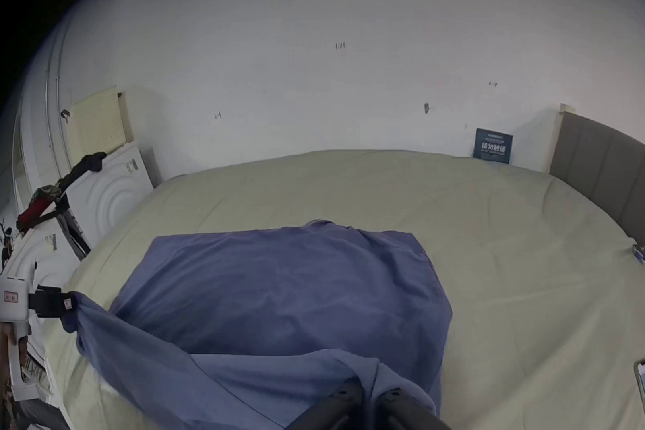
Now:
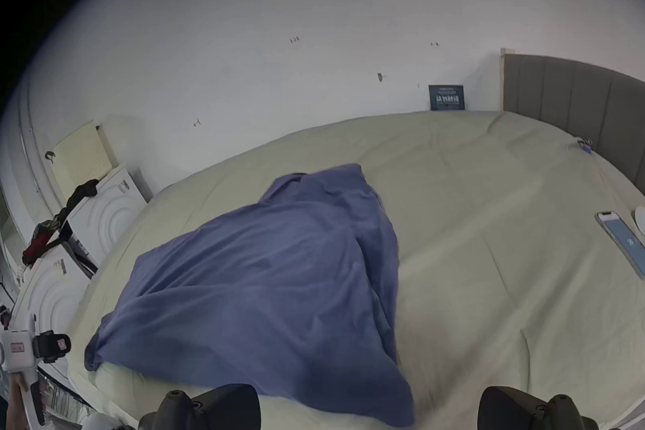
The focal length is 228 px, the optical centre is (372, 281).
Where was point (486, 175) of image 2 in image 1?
[541, 301]
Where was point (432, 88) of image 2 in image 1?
[480, 132]
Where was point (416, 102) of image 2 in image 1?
[460, 145]
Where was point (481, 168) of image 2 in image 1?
[536, 286]
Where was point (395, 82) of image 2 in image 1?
[443, 117]
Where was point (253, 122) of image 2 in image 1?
[278, 128]
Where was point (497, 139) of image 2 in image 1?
[553, 229]
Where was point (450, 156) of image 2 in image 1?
[503, 255]
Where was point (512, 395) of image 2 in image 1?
on the gripper
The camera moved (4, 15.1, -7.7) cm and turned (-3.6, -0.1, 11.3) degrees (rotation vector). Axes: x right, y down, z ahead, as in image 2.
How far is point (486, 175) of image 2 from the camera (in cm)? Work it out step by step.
In image 1: (541, 301)
Lens distortion: too large to triangulate
Depth: about 34.5 cm
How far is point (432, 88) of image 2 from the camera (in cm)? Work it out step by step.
In image 1: (480, 132)
Lens distortion: too large to triangulate
Depth: about 79.6 cm
